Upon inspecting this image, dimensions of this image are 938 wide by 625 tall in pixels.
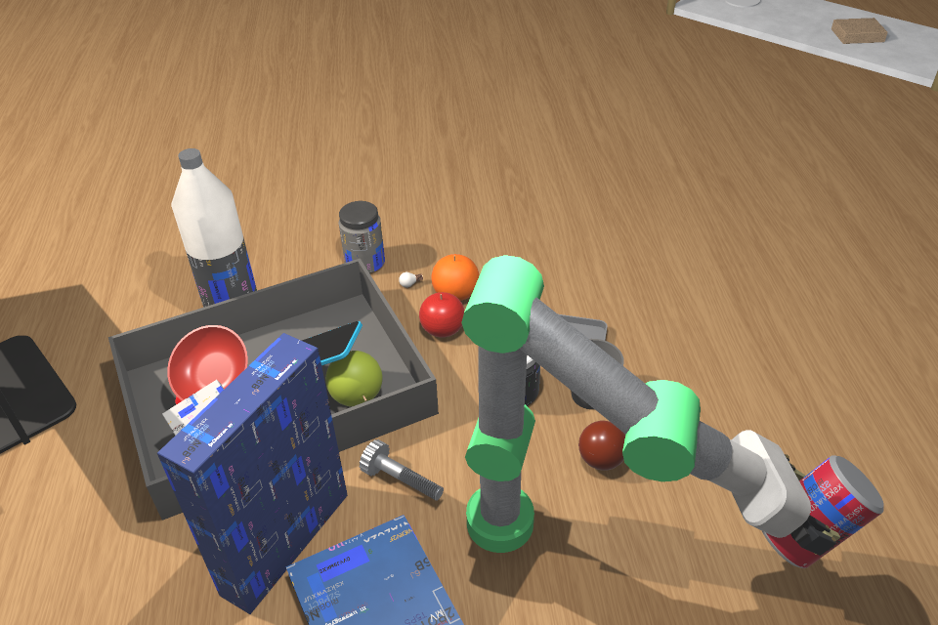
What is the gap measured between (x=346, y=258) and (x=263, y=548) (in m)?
0.60

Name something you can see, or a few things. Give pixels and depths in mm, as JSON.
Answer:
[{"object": "bowl", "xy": [205, 359], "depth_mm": 1244}, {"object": "bulb", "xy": [409, 278], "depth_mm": 1434}]

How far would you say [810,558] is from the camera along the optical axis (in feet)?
2.97

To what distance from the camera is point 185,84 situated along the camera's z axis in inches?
78.41

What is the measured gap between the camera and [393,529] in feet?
3.55

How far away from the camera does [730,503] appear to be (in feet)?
3.68

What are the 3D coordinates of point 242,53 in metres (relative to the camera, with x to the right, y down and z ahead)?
(-0.558, -0.640, 2.103)

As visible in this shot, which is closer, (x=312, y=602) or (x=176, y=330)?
(x=312, y=602)

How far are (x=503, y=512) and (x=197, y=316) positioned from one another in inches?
22.96

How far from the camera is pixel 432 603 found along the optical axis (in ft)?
3.30

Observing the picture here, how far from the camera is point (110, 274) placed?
1491 millimetres

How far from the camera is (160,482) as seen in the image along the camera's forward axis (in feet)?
3.53

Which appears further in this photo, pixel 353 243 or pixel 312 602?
pixel 353 243

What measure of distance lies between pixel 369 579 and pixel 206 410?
0.31 meters

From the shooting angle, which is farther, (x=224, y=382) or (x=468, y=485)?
(x=224, y=382)

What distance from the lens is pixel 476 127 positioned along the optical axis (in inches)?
71.87

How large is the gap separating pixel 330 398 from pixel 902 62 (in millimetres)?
1561

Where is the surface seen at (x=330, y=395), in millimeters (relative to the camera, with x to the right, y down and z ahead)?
(-200, 119, 1230)
